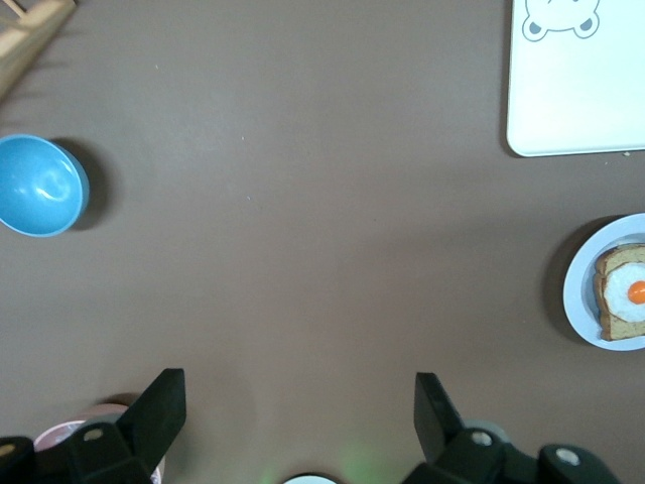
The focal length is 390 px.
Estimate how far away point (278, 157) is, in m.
0.565
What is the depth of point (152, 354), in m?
0.635
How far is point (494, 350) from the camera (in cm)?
64.5
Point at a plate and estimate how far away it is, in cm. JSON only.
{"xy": [579, 298], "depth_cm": 60.2}
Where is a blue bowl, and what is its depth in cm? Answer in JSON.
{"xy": [39, 185], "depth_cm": 55.4}
